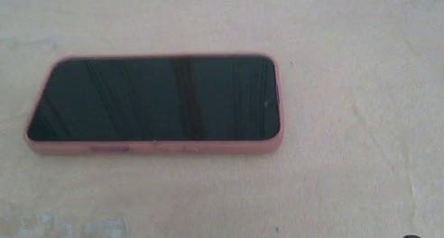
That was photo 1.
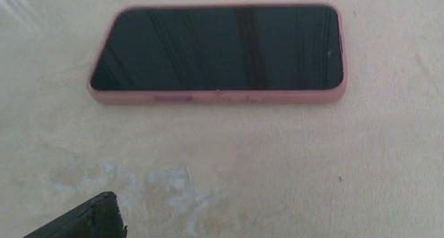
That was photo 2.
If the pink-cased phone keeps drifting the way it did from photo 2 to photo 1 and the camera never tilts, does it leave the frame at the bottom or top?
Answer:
bottom
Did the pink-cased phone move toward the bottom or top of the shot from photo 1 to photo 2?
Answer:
top
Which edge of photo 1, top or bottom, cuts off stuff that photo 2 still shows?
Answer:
bottom
